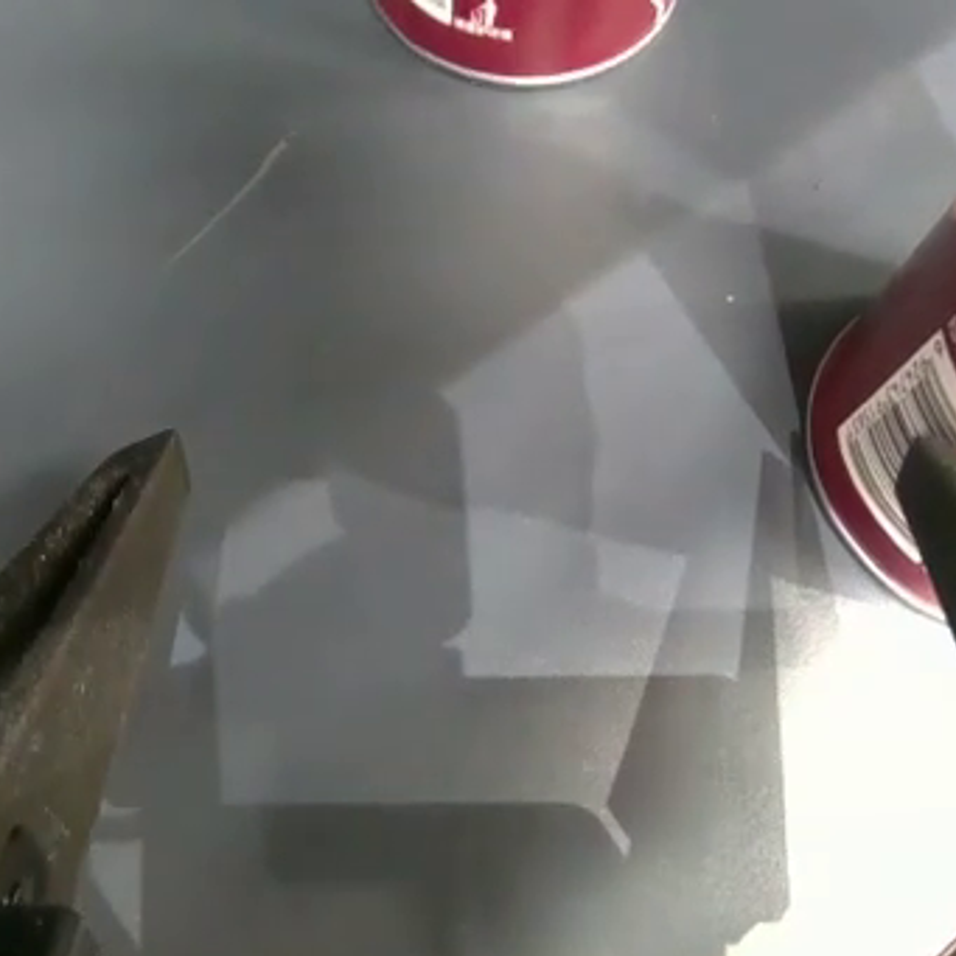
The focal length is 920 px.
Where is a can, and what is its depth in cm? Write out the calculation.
Location: (522, 43)
Edges: (405, 43), (646, 43)
Size in pixels = 646 − 405 = 241 px
True size ≈ 4.6 cm
Depth = focal length × true size / size in pixels = 920 × 4.6 / 241 = 17.6 cm
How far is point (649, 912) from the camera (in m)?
0.129
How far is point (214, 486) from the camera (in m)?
0.145
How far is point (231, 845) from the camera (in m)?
0.129
